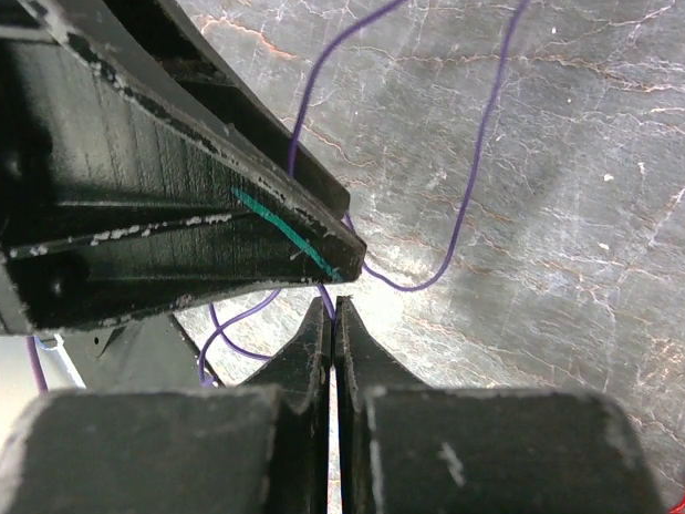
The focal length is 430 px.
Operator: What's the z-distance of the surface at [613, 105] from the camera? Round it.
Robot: 0.16 meters
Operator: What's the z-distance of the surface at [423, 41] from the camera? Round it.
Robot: 0.20 meters
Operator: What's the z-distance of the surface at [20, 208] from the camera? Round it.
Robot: 0.09 meters
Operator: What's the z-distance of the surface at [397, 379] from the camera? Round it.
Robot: 0.08 meters
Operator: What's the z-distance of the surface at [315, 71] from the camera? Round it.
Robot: 0.23 meters
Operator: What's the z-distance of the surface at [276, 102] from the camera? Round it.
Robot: 0.25 meters
